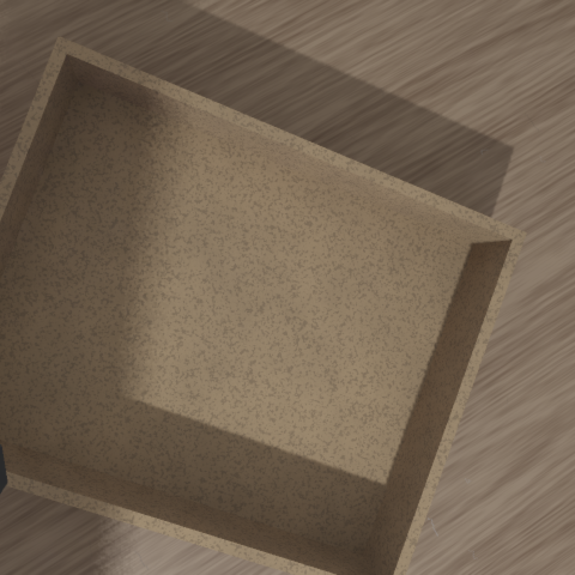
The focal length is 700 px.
The remaining forward travel before the fingers are even with the tray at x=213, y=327 is 26.2 centimetres.
Measured at the fingertips, my distance to the spot at x=152, y=312 is 29.1 centimetres.
Depth-wise, along the approach, the spot at x=417, y=210 lies in front of the fingers by 28.7 centimetres.
Laterally, the tray lies away from the gripper tips by 5.6 centimetres left.
